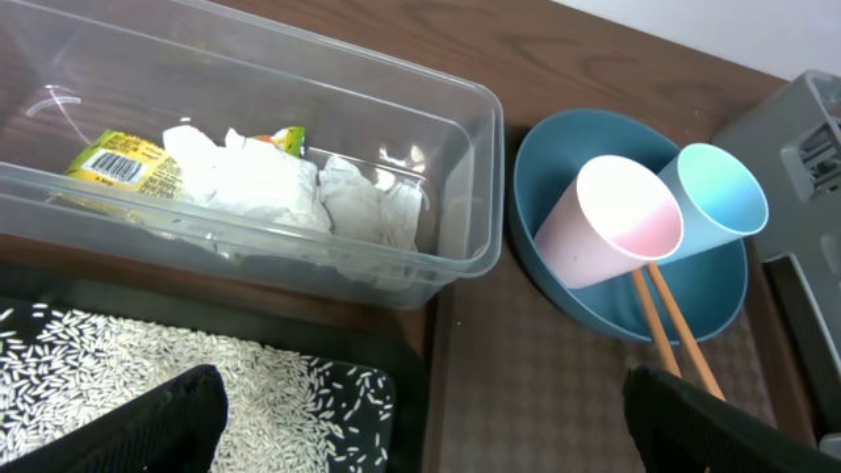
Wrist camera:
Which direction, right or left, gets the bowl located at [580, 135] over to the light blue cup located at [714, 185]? Right.
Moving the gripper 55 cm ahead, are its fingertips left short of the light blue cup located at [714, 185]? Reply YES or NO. NO.
